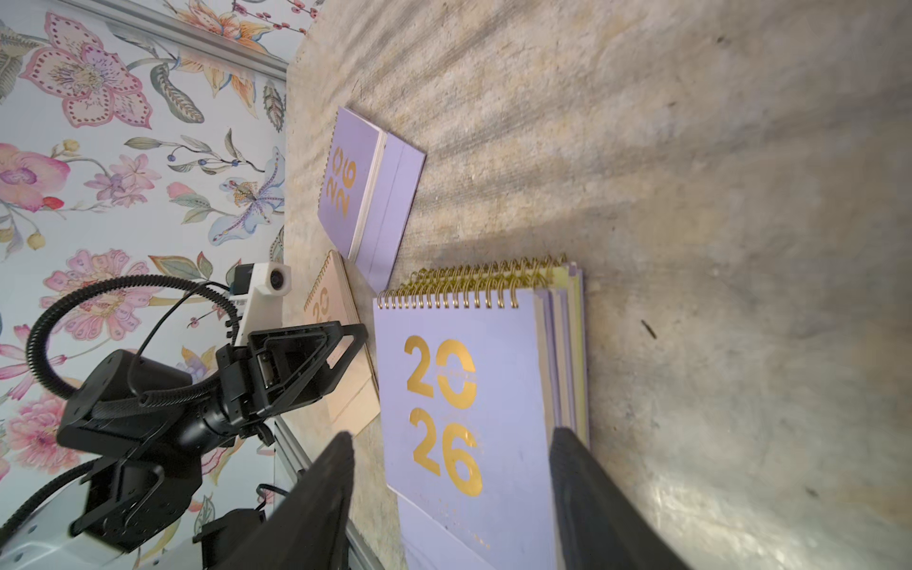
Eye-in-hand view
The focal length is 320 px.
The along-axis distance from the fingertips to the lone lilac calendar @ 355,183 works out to 32.4 cm.
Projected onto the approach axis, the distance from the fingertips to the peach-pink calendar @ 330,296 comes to 31.8 cm.
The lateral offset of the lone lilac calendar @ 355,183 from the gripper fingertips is 11.2 cm to the left.
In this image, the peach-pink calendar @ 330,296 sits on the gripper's left.
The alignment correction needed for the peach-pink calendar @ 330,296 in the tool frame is 16.2 cm to the left and 13.5 cm down.
